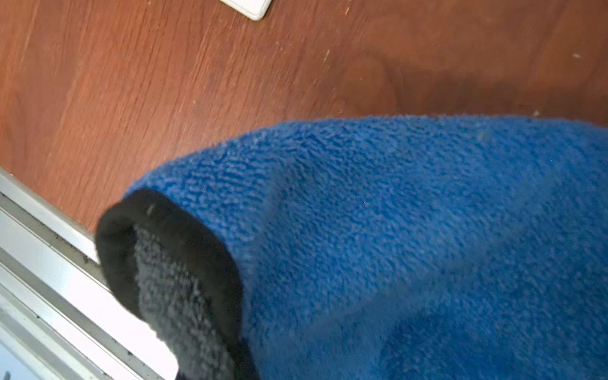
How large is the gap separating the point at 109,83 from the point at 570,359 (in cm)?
20.8

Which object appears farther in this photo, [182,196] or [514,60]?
[514,60]

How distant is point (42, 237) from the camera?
19.3cm

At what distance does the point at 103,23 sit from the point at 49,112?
5.5 cm

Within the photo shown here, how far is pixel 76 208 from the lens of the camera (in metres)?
0.18

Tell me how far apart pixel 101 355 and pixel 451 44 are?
215 millimetres

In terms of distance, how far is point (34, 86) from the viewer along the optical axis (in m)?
0.18

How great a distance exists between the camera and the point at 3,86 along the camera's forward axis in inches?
7.13

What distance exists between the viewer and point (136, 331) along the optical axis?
18.6 cm

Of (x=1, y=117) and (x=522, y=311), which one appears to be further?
(x=1, y=117)

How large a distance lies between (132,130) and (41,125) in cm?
5.9

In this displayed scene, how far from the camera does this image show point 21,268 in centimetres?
19.7

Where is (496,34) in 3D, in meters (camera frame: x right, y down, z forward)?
(0.069, -0.054, 0.152)

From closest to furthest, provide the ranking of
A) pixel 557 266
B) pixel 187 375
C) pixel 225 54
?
pixel 187 375
pixel 557 266
pixel 225 54

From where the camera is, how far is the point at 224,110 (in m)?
0.17

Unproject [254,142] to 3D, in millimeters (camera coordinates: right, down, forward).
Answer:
(-13, -11, 92)

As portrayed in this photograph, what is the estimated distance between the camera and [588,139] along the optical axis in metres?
0.13
